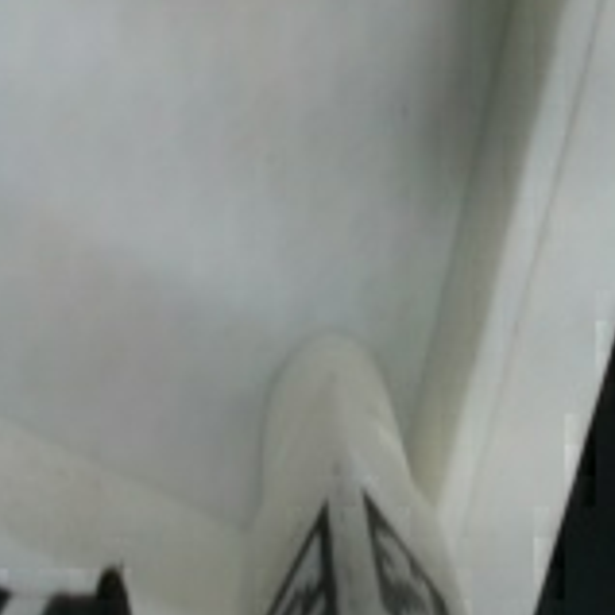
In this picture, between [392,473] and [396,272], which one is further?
[396,272]

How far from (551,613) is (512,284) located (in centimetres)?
7.3

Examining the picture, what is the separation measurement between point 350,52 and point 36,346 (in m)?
0.08

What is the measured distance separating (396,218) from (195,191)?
0.05 meters

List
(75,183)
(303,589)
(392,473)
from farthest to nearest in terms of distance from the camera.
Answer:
1. (75,183)
2. (392,473)
3. (303,589)

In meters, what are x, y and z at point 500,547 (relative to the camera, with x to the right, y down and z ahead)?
(0.043, 0.030, 0.132)

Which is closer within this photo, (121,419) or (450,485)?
(450,485)

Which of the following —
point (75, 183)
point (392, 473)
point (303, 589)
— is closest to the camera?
point (303, 589)

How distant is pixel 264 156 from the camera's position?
14.0cm

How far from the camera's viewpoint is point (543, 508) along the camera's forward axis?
0.429 feet

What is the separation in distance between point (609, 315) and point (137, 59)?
10.4 centimetres

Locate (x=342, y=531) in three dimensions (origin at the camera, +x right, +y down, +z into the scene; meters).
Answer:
(0.005, 0.019, 0.092)

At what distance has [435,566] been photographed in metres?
0.11

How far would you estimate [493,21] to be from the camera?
136 millimetres

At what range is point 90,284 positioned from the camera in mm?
143

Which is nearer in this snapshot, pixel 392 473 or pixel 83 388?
pixel 392 473

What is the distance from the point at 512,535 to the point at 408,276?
41mm

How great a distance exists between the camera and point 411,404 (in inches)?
5.92

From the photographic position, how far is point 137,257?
142 millimetres

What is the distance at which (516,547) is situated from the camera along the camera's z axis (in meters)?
0.13

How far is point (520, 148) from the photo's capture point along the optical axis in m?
0.12

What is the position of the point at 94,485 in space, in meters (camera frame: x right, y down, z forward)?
(-0.049, 0.023, 0.147)

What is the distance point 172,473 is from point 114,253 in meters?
0.03
